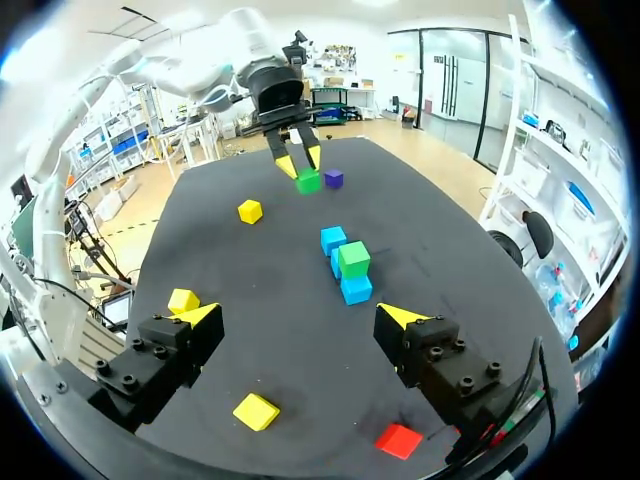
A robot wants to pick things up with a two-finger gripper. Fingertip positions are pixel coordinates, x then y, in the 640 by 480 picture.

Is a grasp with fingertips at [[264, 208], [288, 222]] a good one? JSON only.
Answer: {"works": false, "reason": "slips"}

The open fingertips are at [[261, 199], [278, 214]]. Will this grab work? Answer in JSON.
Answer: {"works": false, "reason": "misses"}

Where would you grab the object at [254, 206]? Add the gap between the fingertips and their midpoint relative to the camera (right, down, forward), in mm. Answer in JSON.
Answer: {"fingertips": [[238, 212], [261, 222]], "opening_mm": 65, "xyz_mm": [-107, -30, 384]}

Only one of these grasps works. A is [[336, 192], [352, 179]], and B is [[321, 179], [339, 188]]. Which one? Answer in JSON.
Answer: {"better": "B", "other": "slips"}

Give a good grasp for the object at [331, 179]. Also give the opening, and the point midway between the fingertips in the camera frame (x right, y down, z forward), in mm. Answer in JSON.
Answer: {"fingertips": [[320, 182], [347, 182]], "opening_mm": 60, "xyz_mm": [60, -113, 461]}

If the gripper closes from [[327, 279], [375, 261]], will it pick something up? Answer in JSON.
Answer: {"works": true}

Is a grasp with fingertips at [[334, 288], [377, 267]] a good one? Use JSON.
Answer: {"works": true}

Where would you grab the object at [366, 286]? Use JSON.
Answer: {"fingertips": [[333, 279], [373, 269]]}

